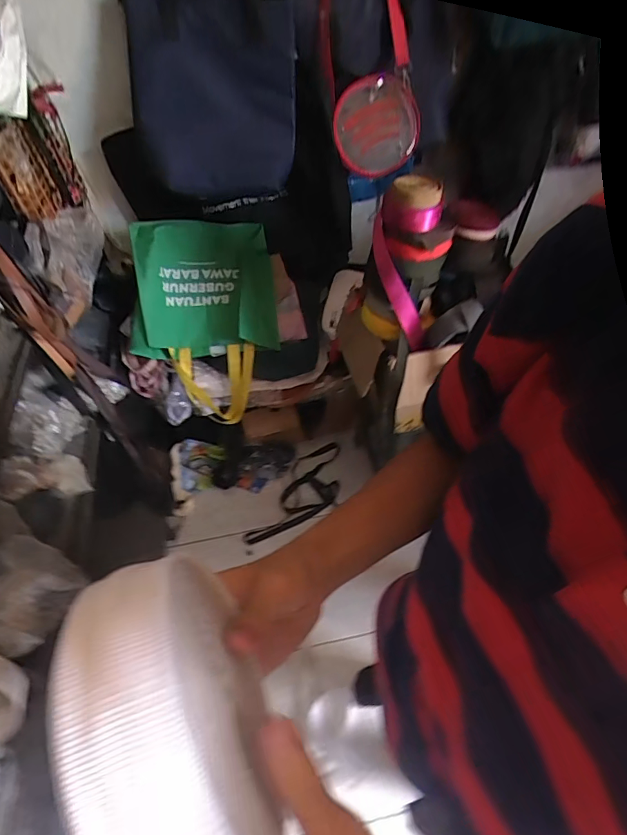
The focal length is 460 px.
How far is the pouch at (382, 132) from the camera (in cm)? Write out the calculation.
Edges: (376, 74), (376, 179)
True size ≈ 25.7 cm
Apparent size = 179 - 74 = 105 px
Depth = focal length * true size / apparent size = 460 * 25.7 / 105 = 112.6 cm
